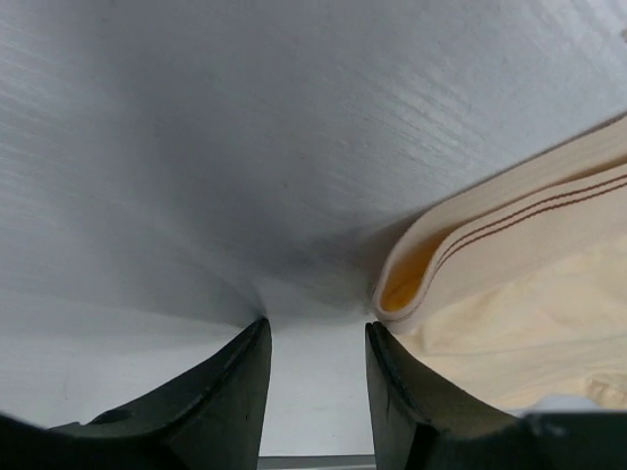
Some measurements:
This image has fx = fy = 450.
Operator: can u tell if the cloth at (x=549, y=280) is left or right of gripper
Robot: right
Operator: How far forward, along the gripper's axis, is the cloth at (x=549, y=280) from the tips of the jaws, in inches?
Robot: 0.8
